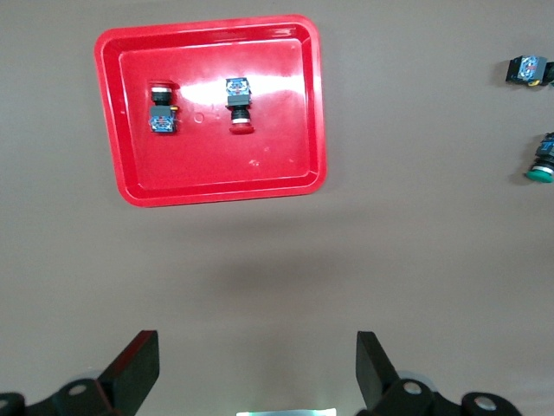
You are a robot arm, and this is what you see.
Would a ruler show the red tray @ 120,172 as wider than 7 in?
Answer: Yes
Checking: how far is the red tray @ 120,172 from my camera right now? Give it in inches.
Answer: 20.5 in
